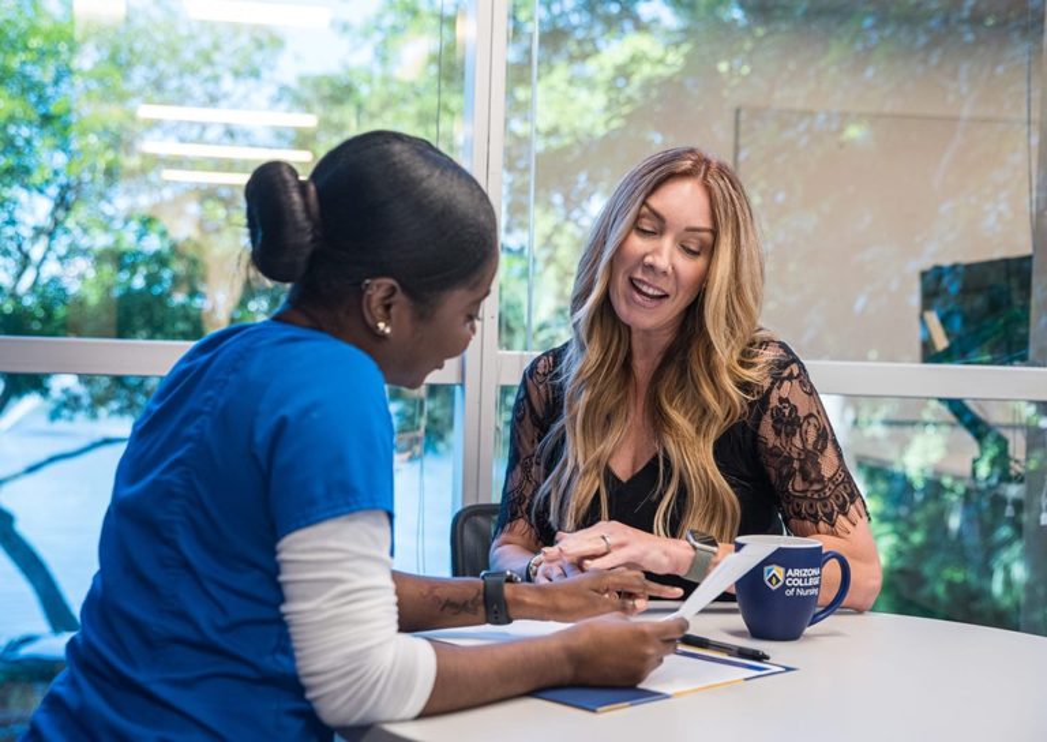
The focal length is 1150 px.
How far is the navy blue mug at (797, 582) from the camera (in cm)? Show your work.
Edge pixels: (734, 586), (849, 586)
Real size across the view ~ 16.3 cm
Apparent size = 849 - 734 = 115 px
Depth = focal length * real size / apparent size = 1150 * 16.3 / 115 = 163.0 cm
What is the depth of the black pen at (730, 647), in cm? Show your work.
Edge pixels: (680, 638), (769, 658)
Real size across the view ~ 12.4 cm
Apparent size = sqrt((769 - 680)**2 + (658 - 638)**2) = 91 px
Depth = focal length * real size / apparent size = 1150 * 12.4 / 91 = 156.7 cm
